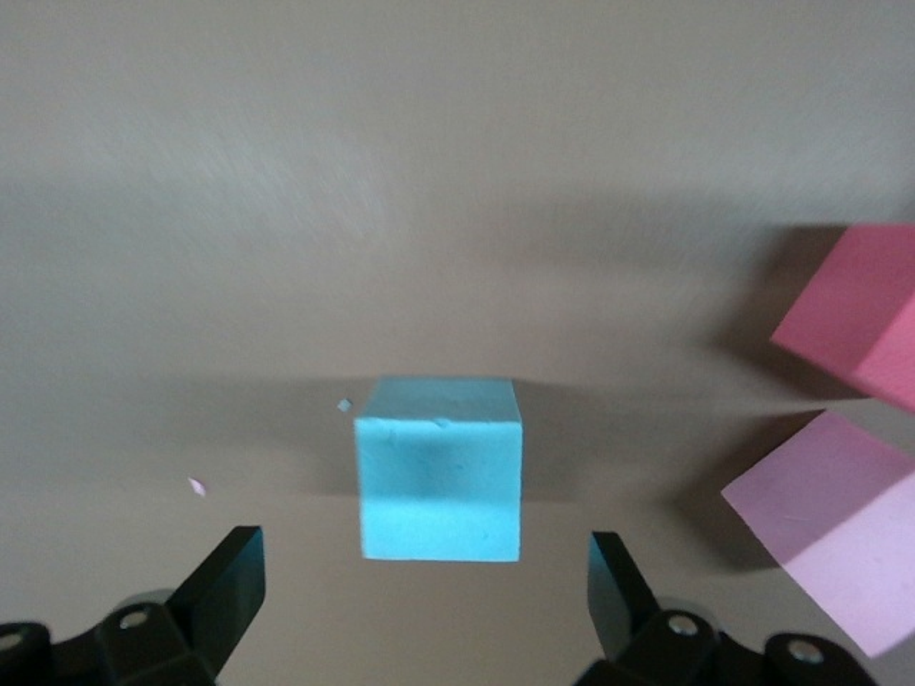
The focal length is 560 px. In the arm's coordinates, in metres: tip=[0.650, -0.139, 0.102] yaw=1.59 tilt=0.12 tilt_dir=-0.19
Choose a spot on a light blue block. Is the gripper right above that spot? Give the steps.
Light blue block: at (436, 439)
Spot straight below the gripper: (438, 486)
Offset right in the image ≈ -0.001 m
Offset up in the image ≈ 0.019 m
Image right, in the arm's axes = (cos(yaw), sin(yaw)) = (cos(1.59), sin(1.59)) = (-0.019, 1.000)
Image up, in the arm's axes = (-sin(yaw), cos(yaw)) = (-1.000, -0.019)
Move = offset right · image right + offset up · image up = -0.001 · (-0.019, 1.000) + 0.019 · (-1.000, -0.019) = (-0.019, -0.001) m
Target = tip + move = (0.650, -0.139) + (-0.019, -0.001) = (0.631, -0.140) m
Distance to move = √((-0.019)² + (-0.001)²) = 0.019 m
Lined up (within 0.02 m)? 0.019 < 0.02, so yes
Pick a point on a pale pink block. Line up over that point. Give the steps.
Pale pink block: at (827, 503)
Spot straight below the gripper: (438, 486)
Offset right in the image ≈ 0.156 m
Offset up in the image ≈ -0.016 m
Image right, in the arm's axes = (cos(yaw), sin(yaw)) = (cos(1.59), sin(1.59)) = (-0.019, 1.000)
Image up, in the arm's axes = (-sin(yaw), cos(yaw)) = (-1.000, -0.019)
Move = offset right · image right + offset up · image up = 0.156 · (-0.019, 1.000) + (-0.016) · (-1.000, -0.019) = (0.013, 0.156) m
Target = tip + move = (0.650, -0.139) + (0.013, 0.156) = (0.663, 0.017) m
Distance to move = √(0.013² + 0.156²) = 0.157 m
Lined up before the move (within 0.02 m)? 0.157 ≥ 0.02, so no
